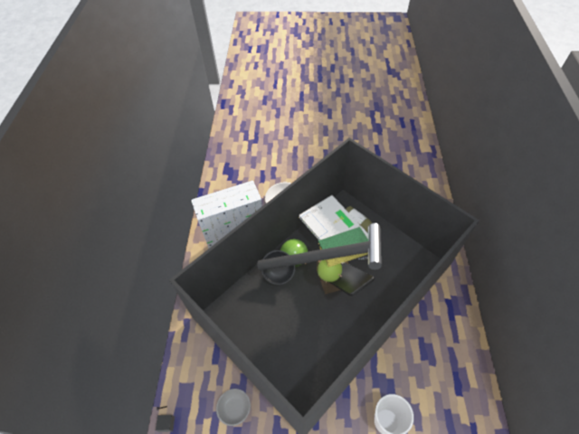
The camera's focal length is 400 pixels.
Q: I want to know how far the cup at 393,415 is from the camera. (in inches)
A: about 35.5 in
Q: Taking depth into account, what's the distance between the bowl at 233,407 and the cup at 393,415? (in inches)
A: about 14.3 in
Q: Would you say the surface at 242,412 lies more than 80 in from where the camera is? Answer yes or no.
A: no
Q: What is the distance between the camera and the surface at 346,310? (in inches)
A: about 41.3 in
